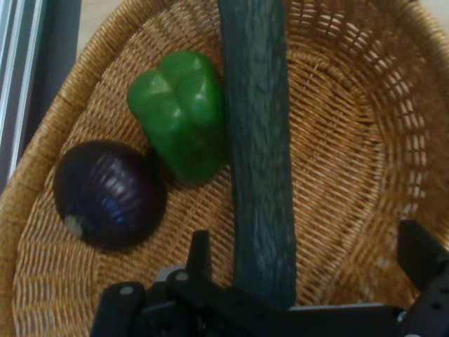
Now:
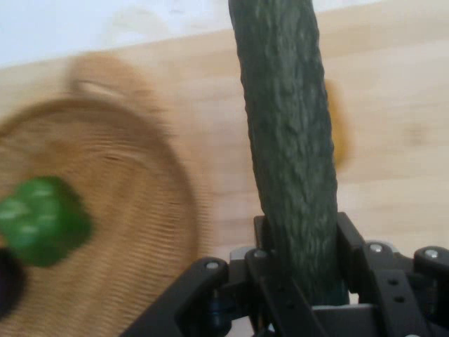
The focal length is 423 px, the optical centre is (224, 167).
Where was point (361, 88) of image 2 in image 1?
out of view
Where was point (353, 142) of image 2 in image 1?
out of view
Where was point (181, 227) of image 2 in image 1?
[381, 150]
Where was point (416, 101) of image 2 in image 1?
out of view
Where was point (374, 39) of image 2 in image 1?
out of view
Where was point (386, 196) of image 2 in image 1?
out of view
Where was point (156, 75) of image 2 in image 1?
out of view
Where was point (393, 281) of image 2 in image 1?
on the gripper
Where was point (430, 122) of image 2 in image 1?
out of view
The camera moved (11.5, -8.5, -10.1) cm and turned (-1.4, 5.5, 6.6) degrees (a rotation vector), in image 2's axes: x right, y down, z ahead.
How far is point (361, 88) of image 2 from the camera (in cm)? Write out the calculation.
Match in image 1: out of view, so can't triangulate
Depth ≈ 37.6 cm
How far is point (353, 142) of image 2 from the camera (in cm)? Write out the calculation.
Match in image 1: out of view, so can't triangulate
Depth ≈ 37.5 cm
